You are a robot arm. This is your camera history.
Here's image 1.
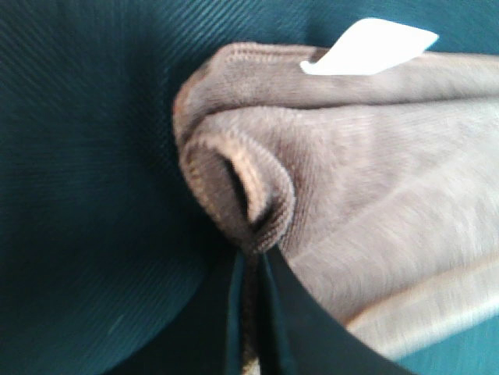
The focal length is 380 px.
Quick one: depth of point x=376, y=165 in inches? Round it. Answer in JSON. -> {"answer_in": 6}
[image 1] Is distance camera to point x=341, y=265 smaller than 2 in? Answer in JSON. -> {"answer": false}
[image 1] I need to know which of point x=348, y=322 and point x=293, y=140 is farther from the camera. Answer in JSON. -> {"answer": "point x=348, y=322"}
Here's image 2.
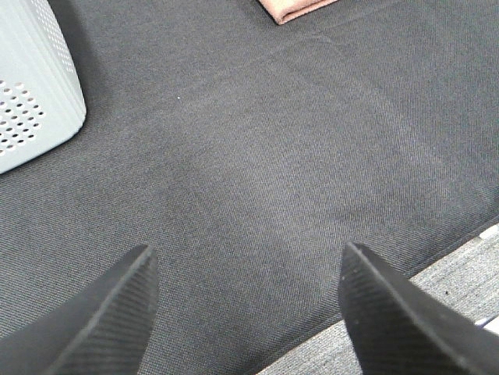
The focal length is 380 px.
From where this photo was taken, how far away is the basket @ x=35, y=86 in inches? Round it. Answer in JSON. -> {"answer_in": 13}
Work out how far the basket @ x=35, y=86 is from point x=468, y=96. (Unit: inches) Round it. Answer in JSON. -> {"answer_in": 17}
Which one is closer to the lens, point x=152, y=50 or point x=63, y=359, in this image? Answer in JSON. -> {"answer": "point x=63, y=359"}
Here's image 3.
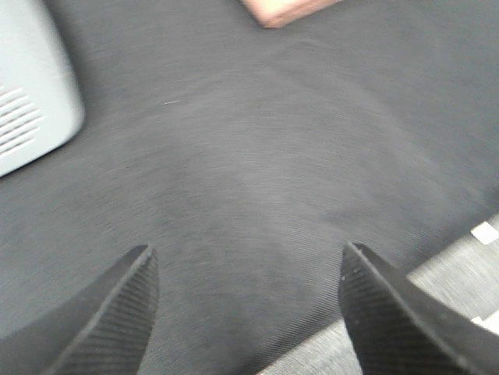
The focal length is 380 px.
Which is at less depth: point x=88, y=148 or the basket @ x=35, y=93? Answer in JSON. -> {"answer": "basket @ x=35, y=93"}
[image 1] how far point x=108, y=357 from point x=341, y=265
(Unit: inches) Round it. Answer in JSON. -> {"answer_in": 3}
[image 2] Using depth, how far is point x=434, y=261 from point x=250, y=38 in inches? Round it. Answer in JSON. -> {"answer_in": 13}
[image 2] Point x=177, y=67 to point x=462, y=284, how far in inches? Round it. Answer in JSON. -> {"answer_in": 15}
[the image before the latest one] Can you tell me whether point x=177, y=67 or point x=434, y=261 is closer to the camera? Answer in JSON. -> {"answer": "point x=434, y=261"}
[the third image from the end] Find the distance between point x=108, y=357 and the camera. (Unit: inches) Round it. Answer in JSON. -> {"answer_in": 5}
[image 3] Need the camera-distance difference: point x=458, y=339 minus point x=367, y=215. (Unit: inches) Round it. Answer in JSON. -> {"answer_in": -12}
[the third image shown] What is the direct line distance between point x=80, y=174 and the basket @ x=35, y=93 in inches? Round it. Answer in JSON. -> {"answer_in": 3}
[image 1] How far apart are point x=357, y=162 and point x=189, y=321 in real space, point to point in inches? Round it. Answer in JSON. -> {"answer_in": 4}
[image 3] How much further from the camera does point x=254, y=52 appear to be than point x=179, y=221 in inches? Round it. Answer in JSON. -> {"answer_in": 5}
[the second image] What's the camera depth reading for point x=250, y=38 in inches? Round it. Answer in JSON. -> {"answer_in": 19}
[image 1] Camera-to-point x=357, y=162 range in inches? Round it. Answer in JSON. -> {"answer_in": 6}
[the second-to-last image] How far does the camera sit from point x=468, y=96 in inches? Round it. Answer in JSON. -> {"answer_in": 17}
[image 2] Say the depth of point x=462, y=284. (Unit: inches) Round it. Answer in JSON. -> {"answer_in": 13}
